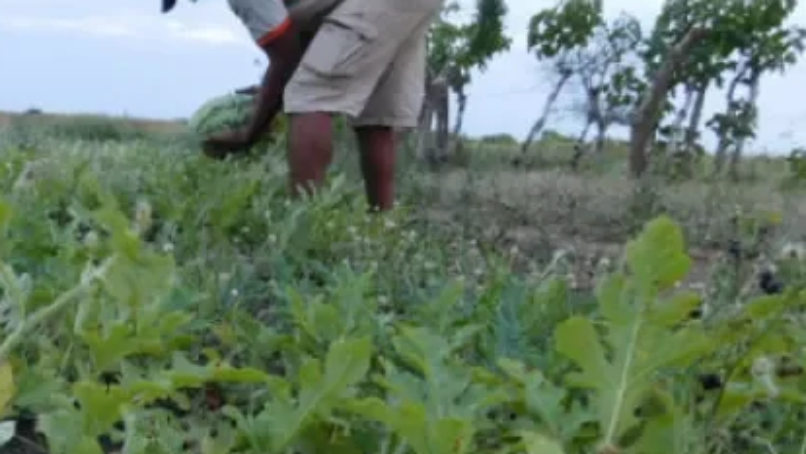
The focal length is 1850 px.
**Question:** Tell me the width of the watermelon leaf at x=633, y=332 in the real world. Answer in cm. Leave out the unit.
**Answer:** 9.9

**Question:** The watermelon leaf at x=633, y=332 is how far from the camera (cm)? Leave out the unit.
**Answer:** 135.3

